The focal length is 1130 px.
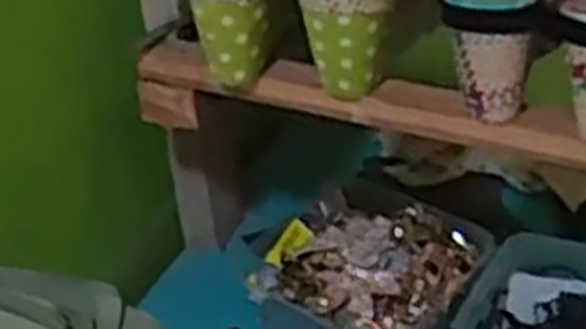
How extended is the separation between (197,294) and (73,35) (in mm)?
271

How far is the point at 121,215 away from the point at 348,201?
20.8 cm

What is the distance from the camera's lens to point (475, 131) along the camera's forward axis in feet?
2.415

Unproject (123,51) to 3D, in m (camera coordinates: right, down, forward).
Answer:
(-0.142, -0.094, 0.937)

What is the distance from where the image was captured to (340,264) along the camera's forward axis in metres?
0.891

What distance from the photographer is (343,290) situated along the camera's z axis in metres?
0.876

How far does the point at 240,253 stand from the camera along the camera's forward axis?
40.87 inches

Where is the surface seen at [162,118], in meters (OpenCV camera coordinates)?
(-0.101, -0.036, 0.869)

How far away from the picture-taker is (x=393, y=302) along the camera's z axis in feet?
2.883

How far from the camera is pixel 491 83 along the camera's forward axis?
0.712 meters

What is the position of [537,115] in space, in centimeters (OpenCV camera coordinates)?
(15.5, -3.2, 73.0)

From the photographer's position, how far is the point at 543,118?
72.5 centimetres

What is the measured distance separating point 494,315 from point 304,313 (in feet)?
0.483

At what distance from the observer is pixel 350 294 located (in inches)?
34.36

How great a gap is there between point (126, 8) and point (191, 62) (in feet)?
0.379

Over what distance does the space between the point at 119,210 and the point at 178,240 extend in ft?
0.219

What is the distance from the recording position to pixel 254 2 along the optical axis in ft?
2.483

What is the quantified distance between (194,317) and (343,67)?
14.22 inches
